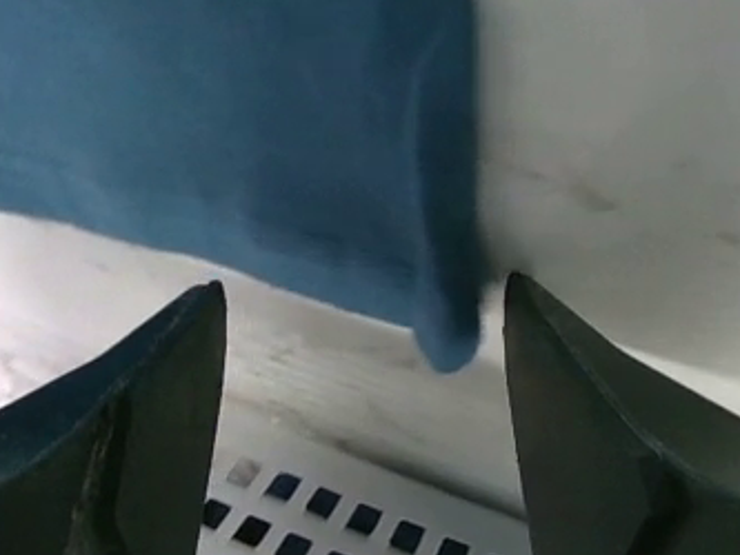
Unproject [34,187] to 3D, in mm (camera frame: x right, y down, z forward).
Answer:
(-74, -20, 191)

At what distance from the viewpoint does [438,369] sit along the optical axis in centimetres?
17.2

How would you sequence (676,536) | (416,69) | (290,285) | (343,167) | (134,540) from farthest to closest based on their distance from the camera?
(290,285)
(343,167)
(416,69)
(134,540)
(676,536)

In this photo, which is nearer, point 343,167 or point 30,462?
point 30,462

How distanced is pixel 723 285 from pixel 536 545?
46 mm

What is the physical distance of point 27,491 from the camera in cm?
6.6

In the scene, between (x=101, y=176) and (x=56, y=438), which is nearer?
(x=56, y=438)

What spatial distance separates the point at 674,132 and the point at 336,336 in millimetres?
97

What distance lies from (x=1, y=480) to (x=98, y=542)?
17 mm

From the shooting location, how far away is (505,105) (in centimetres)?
12.0

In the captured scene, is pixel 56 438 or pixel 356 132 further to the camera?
pixel 356 132

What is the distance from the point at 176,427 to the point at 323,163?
0.169 feet

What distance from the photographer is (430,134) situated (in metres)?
0.126

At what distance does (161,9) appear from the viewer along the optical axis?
0.133m

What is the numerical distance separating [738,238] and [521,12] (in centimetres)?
4.4

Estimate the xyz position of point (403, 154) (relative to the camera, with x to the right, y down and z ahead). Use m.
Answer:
(0.005, -0.019, 0.132)

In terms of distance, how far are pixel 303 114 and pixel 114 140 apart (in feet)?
0.157

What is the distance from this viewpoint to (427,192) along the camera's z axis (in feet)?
0.439

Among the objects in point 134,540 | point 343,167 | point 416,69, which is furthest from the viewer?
point 343,167

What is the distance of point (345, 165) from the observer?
0.140 meters

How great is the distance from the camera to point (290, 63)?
129 millimetres

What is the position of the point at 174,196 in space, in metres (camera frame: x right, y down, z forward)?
(-0.038, -0.016, 0.169)

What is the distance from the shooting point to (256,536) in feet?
0.648
